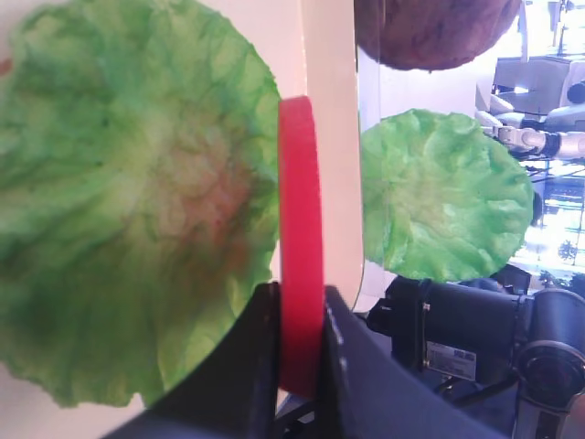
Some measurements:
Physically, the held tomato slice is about 7.1 centimeters in length.
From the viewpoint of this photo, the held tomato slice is 9.5 centimeters away.
